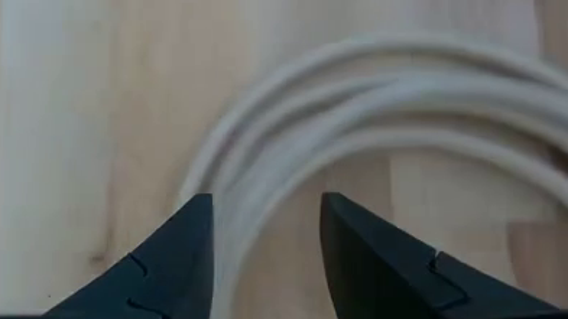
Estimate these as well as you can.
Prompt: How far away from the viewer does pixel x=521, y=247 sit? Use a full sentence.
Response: Pixel x=521, y=247 sits 5.5 inches from the camera.

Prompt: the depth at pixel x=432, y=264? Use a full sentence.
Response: Pixel x=432, y=264 is at a depth of 2.9 inches.

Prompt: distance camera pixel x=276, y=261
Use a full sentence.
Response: The estimated depth of pixel x=276, y=261 from the camera is 5.7 inches.

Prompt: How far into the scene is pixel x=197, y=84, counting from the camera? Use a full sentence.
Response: The estimated depth of pixel x=197, y=84 from the camera is 5.9 inches.

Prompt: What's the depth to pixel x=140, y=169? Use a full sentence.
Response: The z-distance from the camera to pixel x=140, y=169 is 6.0 inches.

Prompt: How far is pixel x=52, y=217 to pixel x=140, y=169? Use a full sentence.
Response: Pixel x=140, y=169 lies at a distance from pixel x=52, y=217 of about 1.4 inches.

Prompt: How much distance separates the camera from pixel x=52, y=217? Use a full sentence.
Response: In this image, the depth of pixel x=52, y=217 is roughly 6.1 inches.

